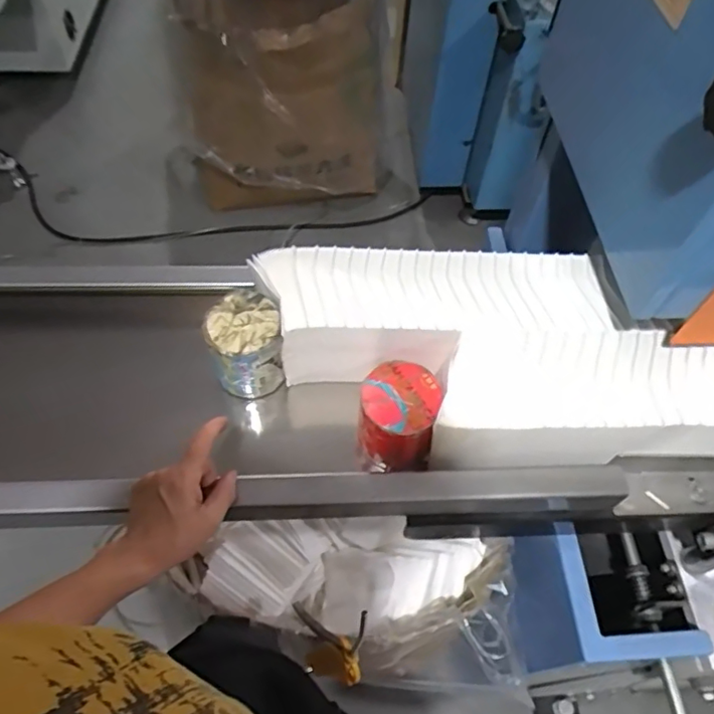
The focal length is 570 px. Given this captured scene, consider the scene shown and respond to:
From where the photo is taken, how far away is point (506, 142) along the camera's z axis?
1.668 m

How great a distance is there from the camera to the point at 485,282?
2.093ft

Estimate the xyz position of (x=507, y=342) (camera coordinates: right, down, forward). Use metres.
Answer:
(0.157, -0.015, 0.597)

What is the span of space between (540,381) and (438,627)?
1.178ft

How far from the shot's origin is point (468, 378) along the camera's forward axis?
1.846 ft

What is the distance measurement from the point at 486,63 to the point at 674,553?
144.6 cm

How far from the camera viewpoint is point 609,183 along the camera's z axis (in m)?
0.665

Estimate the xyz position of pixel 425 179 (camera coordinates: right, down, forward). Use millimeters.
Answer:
(244, -629, 2022)

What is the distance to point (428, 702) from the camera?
1.244m

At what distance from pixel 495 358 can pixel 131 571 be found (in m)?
0.388

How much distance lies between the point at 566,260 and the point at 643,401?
0.185m

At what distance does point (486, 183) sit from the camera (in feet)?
5.913

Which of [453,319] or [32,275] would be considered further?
[32,275]

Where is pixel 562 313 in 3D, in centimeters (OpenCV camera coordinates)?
(22.2, -4.7, 61.6)

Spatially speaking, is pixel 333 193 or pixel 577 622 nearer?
pixel 577 622

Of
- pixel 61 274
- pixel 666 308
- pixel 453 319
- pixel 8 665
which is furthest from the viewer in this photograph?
pixel 61 274

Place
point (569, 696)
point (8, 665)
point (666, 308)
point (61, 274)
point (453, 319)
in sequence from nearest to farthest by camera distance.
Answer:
point (8, 665) → point (666, 308) → point (453, 319) → point (61, 274) → point (569, 696)

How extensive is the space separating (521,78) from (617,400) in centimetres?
124.2

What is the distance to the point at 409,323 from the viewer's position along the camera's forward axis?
1.939ft

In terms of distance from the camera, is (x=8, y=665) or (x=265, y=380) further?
(x=265, y=380)

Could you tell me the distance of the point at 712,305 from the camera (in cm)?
52.4

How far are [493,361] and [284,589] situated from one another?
1.558ft

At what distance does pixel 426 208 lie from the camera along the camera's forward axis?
212.0cm
